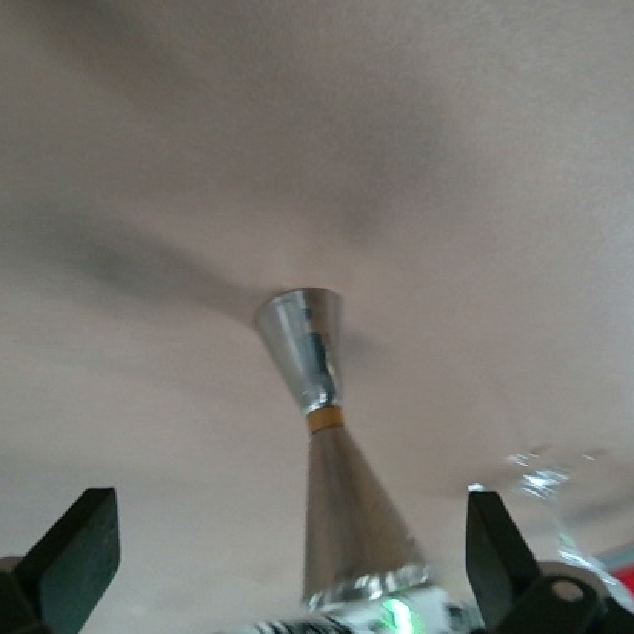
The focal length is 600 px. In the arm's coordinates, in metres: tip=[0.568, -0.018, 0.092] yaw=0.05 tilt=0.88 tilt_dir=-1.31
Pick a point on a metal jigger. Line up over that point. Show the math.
Metal jigger: pixel (360, 547)
Going straight down, the gripper lands at: (232, 255)
Error right in the picture ≈ 0.020 m
Error up in the picture ≈ -0.034 m
Picture right, in the arm's axes = (cos(yaw), sin(yaw)) = (cos(0.05), sin(0.05)) = (0.999, 0.050)
Picture up, in the arm's axes = (-sin(yaw), cos(yaw)) = (-0.050, 0.999)
Move = error right × picture right + error up × picture up = 0.020 × (0.999, 0.050) + (-0.034) × (-0.050, 0.999) = (0.022, -0.033) m
Target = tip + move = (0.568, -0.018) + (0.022, -0.033) = (0.590, -0.051) m
Length of the move = √(0.022² + (-0.033)²) = 0.040 m
Already lined up (within 0.02 m)? 0.040 ≥ 0.02, so no
